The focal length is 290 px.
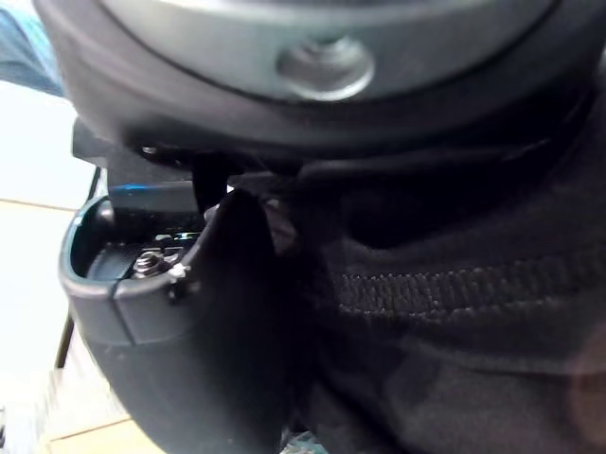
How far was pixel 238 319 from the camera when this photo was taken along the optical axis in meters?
0.070

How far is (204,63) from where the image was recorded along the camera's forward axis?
47 mm

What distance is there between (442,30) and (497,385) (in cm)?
8.1

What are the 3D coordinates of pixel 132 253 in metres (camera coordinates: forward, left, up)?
(0.067, 0.041, -0.005)

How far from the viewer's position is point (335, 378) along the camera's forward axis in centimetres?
9.4

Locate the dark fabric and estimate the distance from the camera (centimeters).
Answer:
(446, 311), 7.5 centimeters

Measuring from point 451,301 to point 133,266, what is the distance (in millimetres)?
77

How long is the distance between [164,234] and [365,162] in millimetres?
52

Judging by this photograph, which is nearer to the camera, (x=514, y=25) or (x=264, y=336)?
(x=514, y=25)

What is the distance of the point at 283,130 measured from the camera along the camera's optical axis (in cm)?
5.4

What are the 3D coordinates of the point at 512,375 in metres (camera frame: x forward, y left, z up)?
(0.071, -0.051, -0.036)

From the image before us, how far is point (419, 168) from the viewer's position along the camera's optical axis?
68mm

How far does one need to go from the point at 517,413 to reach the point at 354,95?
0.287 feet

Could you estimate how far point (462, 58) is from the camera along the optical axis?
4.7 cm

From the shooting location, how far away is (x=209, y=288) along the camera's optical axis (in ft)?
0.202

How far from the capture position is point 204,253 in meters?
0.061

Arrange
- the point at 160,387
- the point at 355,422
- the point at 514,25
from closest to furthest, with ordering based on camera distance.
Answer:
the point at 514,25
the point at 160,387
the point at 355,422

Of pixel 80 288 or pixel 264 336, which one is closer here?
pixel 80 288
